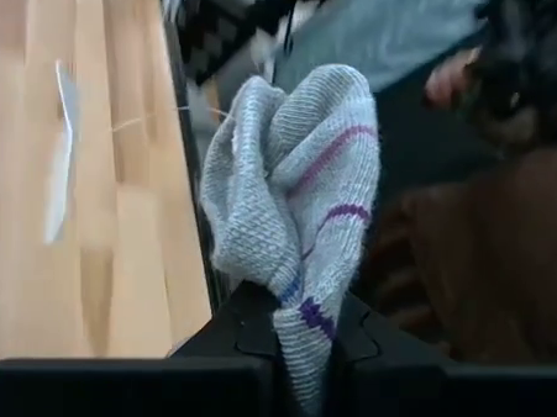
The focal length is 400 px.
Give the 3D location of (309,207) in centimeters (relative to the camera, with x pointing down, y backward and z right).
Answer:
(0.0, -8.9, 0.7)

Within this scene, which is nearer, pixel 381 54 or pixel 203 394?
pixel 203 394

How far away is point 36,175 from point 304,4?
0.701 m

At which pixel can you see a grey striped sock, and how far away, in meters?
(297, 195), 0.093 meters

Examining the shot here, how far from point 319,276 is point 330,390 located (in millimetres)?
20

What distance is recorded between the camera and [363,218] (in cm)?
7.9

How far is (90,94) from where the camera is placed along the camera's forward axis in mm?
424

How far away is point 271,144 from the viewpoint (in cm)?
10.2

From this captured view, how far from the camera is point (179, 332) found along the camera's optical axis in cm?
37.6

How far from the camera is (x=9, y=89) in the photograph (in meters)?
0.351

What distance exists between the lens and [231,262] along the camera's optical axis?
8.3 centimetres

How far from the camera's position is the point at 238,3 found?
2.597ft

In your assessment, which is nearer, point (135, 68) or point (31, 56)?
point (31, 56)

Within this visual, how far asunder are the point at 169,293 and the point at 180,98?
0.940ft

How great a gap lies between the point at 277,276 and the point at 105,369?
0.050 m

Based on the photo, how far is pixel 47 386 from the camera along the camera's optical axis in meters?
0.033

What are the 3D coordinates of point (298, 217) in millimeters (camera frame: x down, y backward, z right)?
(2, -90, 4)
